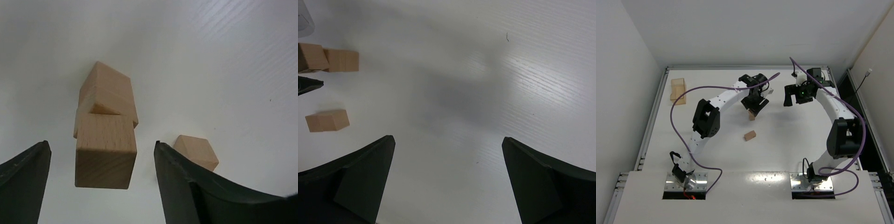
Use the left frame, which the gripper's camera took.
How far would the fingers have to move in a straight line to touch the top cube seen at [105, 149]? Approximately 2.8 cm.
